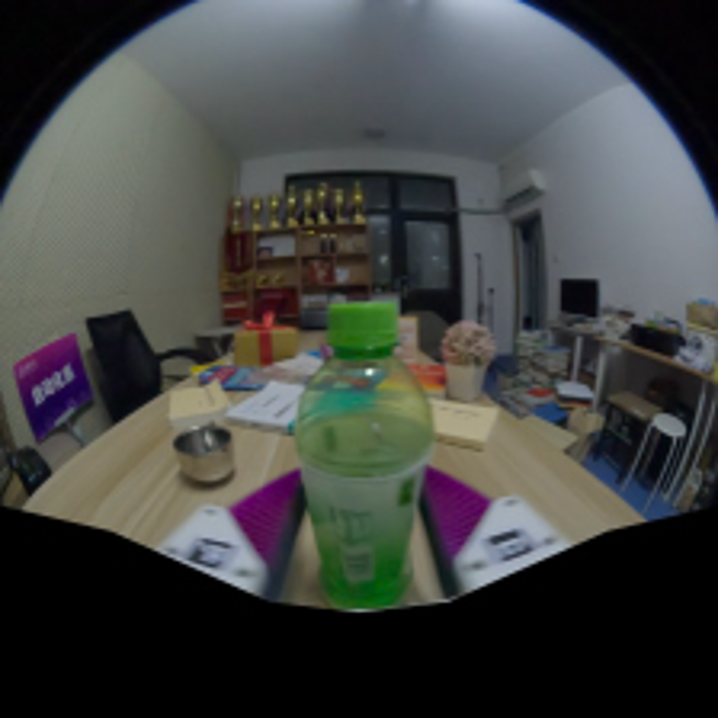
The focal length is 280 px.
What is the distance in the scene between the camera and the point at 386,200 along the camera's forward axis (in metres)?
3.15

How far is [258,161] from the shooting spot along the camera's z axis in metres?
2.87

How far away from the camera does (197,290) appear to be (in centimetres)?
241.4

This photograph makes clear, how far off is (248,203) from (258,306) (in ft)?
4.44

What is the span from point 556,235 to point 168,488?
3.37 m

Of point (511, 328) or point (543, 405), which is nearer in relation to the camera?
point (543, 405)

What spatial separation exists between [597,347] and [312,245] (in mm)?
3182

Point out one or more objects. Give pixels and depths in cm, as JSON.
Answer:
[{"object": "green label", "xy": [360, 520], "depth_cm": 9.6}, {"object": "dark office chair", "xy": [126, 357], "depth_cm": 117.8}, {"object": "light wooden tabletop", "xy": [145, 475], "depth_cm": 26.7}, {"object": "small round metal cup", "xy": [206, 456], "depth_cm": 26.2}]

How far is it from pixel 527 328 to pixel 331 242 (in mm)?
2914

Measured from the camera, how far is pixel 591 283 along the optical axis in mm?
1753

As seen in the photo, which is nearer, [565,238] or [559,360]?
[559,360]

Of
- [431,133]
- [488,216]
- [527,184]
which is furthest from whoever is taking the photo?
[488,216]

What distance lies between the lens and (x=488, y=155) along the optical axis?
2.77 meters

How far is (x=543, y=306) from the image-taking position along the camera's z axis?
9.775 ft

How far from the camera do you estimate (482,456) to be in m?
0.35

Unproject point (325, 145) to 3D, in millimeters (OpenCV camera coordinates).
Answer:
(-455, -2714, 2802)

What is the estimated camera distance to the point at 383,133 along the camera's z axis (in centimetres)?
254.2

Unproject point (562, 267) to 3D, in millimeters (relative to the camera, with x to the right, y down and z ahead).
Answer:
(2106, -938, 2235)
